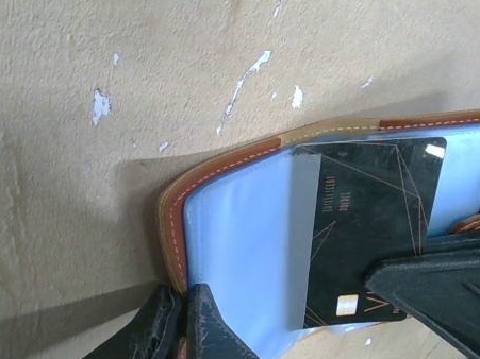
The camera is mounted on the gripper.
Determine how far the end effector tips are from the black credit card. (Unit: cm)
Answer: Approx. 8.1 centimeters
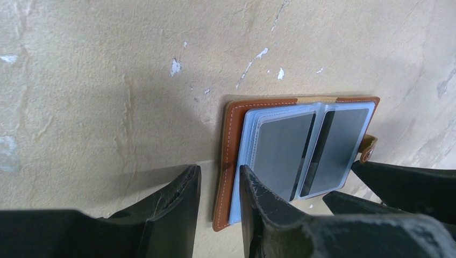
Determine how far the end effector tips are from the wallet. (Unit: cm)
Answer: Approx. 3.7 centimeters
